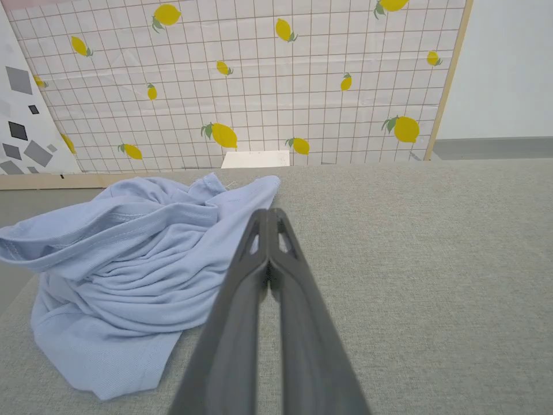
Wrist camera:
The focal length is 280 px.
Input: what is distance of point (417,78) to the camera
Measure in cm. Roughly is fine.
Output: roughly 76cm
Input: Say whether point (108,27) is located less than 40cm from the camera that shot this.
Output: no
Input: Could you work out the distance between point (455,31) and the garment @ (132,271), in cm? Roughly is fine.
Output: roughly 87cm
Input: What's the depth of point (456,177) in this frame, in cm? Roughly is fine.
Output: roughly 38cm
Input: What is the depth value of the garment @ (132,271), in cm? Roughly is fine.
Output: roughly 22cm
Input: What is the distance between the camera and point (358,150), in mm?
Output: roughly 887mm
